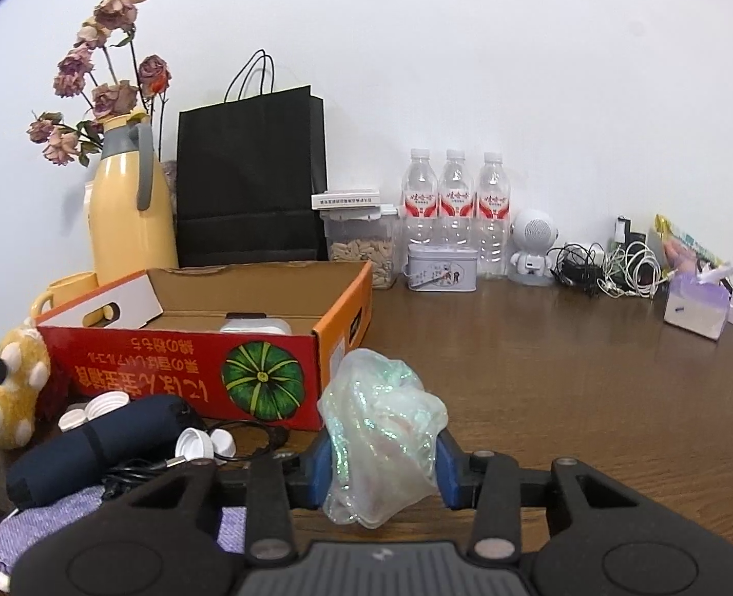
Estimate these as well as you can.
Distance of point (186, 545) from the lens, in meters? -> 0.048 m.
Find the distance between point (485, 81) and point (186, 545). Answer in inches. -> 29.4 in.
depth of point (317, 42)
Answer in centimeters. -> 60.2 cm.
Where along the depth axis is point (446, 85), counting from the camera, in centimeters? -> 60.8 cm.
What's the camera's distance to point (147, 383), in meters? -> 0.254 m.
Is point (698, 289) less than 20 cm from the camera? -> No.
